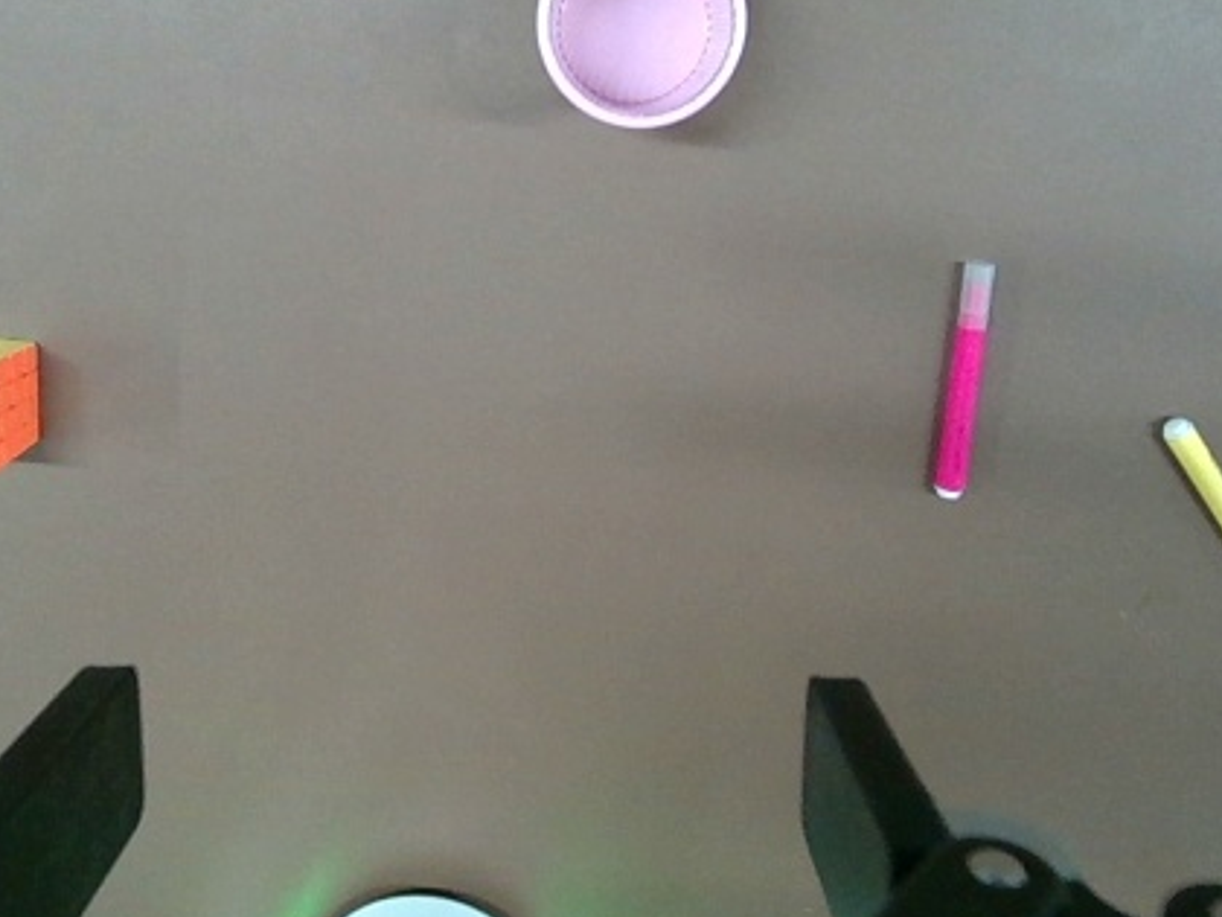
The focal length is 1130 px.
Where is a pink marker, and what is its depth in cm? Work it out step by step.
Position in the image: (979, 275)
Endpoints: (949, 499), (978, 259)
Apparent size = sqrt((978 - 949)^2 + (499 - 259)^2) = 242 px
Physical size: about 13.3 cm
Distance from the camera = focal length * physical size / apparent size = 1130 * 13.3 / 242 = 62.1 cm
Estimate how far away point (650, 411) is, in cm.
62.7
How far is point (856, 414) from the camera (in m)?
0.62
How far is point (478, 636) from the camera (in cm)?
66.4
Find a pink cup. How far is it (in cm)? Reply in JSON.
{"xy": [641, 16], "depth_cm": 57.1}
